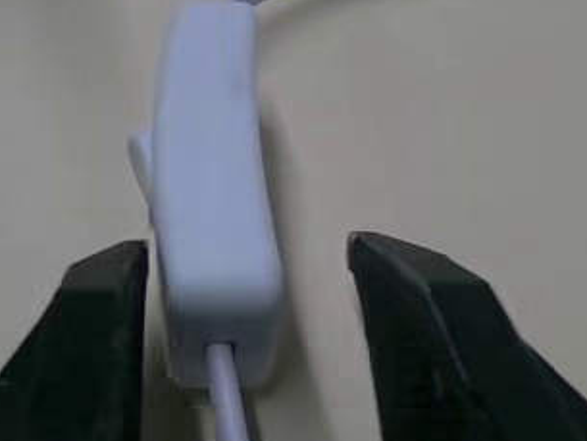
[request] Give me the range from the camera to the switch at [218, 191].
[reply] 9.7 cm
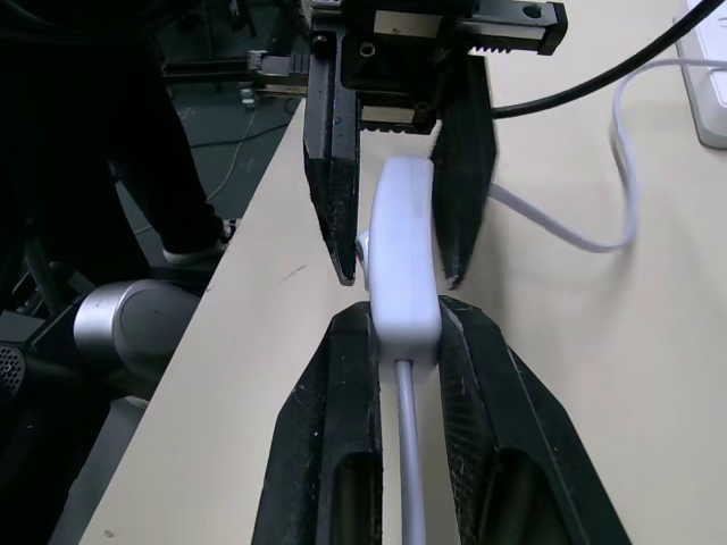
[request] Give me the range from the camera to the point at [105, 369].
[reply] 33.7 cm
